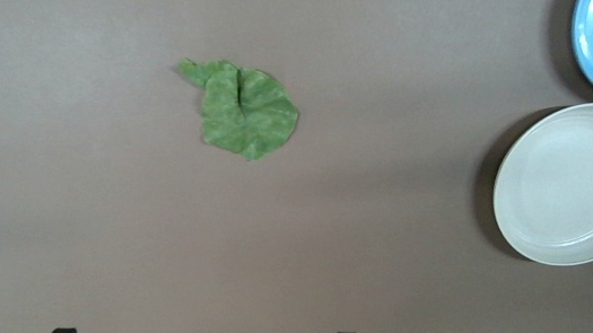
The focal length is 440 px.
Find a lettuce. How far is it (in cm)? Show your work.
Pixel: (243, 108)
Edges: (217, 147), (247, 68)
Size in the image = √((247 - 217)² + (147 - 68)²) = 85 px
Actual size ≈ 9.7 cm
Depth = focal length × actual size / size in the image = 440 × 9.7 / 85 = 50.2 cm
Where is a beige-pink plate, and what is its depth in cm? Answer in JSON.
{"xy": [548, 184], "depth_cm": 52.6}
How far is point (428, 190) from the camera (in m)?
0.538
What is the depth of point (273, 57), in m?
0.500
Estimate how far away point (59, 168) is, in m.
0.535
